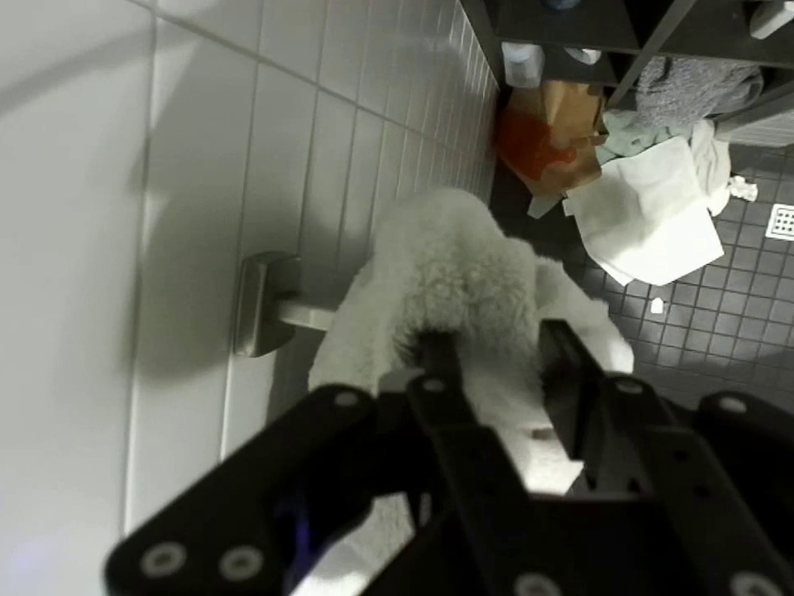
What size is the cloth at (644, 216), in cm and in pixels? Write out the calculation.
Real size ~ 30.3 cm
Edge pixels: (622, 158), (669, 281)
Apparent size = sqrt((669 - 622)**2 + (281 - 158)**2) = 132 px
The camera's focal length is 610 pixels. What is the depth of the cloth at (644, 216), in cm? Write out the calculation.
Distance from the camera = focal length * real size / apparent size = 610 * 30.3 / 132 = 140.0 cm
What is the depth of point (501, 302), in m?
0.18
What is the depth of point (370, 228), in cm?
50.4
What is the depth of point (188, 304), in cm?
25.7
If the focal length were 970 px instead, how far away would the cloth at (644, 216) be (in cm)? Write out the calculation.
Distance from the camera = focal length * real size / apparent size = 970 * 30.3 / 132 = 222.7 cm
